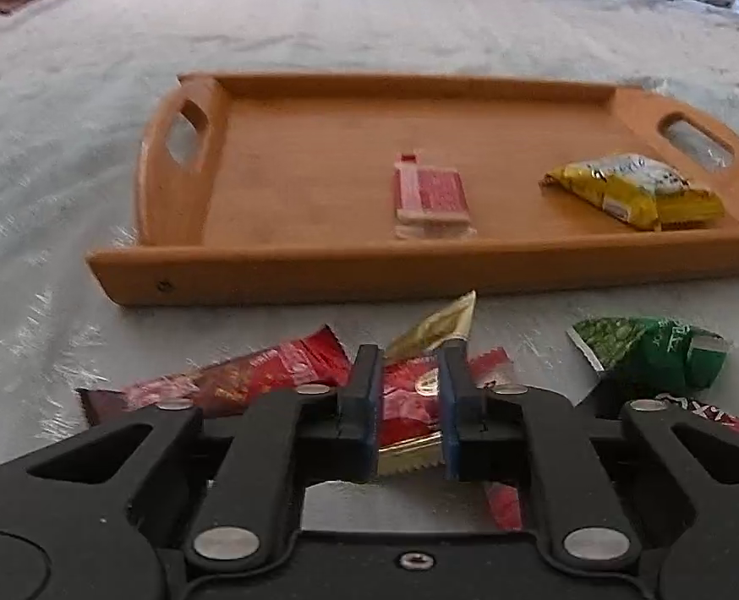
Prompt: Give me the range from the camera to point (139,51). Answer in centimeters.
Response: 59.2 centimeters

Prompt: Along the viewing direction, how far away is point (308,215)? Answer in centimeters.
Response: 31.5 centimeters

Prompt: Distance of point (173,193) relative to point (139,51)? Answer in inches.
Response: 15.5 inches

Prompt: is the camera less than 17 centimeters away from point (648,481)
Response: yes

